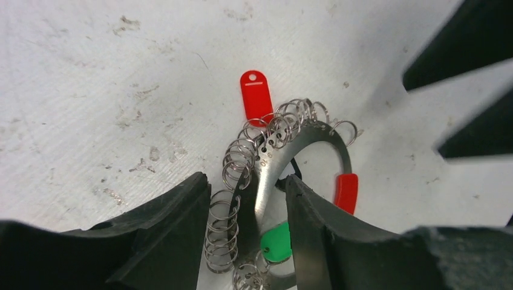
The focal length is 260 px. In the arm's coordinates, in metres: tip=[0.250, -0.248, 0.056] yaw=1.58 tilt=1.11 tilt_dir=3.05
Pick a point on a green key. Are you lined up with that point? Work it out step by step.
Green key: at (274, 241)
Spot straight below the gripper: (236, 183)
Gap right in the image ≈ 0.030 m
Gap up in the image ≈ -0.041 m
Image right, in the arm's axes = (cos(yaw), sin(yaw)) = (cos(1.58), sin(1.58)) = (-0.009, 1.000)
Image up, in the arm's axes = (-sin(yaw), cos(yaw)) = (-1.000, -0.009)
Move = gap right × image right + gap up × image up = 0.030 × (-0.009, 1.000) + (-0.041) × (-1.000, -0.009) = (0.041, 0.030) m
Target = tip + move = (0.250, -0.248) + (0.041, 0.030) = (0.291, -0.218) m
Length of the move = √(0.041² + 0.030²) = 0.051 m
Lined up (within 0.02 m)? 0.051 ≥ 0.02, so no
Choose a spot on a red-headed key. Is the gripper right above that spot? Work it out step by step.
Red-headed key: at (253, 81)
Spot straight below the gripper: (236, 183)
Gap right in the image ≈ 0.013 m
Gap up in the image ≈ 0.083 m
Image right, in the arm's axes = (cos(yaw), sin(yaw)) = (cos(1.58), sin(1.58)) = (-0.009, 1.000)
Image up, in the arm's axes = (-sin(yaw), cos(yaw)) = (-1.000, -0.009)
Move = gap right × image right + gap up × image up = 0.013 × (-0.009, 1.000) + 0.083 × (-1.000, -0.009) = (-0.083, 0.012) m
Target = tip + move = (0.250, -0.248) + (-0.083, 0.012) = (0.167, -0.236) m
Length of the move = √((-0.083)² + 0.012²) = 0.084 m
Lined up (within 0.02 m)? 0.084 ≥ 0.02, so no
